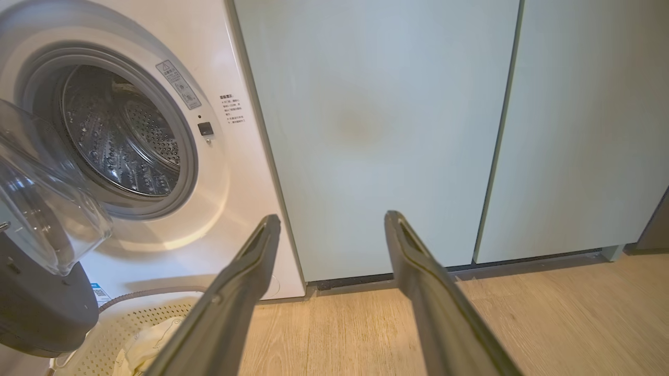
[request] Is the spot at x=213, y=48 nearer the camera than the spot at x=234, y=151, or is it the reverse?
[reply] spot at x=213, y=48
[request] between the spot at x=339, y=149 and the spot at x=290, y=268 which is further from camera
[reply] spot at x=290, y=268
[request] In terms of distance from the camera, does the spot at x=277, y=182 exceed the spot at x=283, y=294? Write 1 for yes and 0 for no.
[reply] 0
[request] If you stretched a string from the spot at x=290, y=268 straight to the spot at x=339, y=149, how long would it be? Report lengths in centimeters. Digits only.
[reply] 31.7
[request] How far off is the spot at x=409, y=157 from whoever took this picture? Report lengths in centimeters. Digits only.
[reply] 47.0
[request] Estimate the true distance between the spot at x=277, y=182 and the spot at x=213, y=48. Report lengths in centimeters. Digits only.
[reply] 24.2
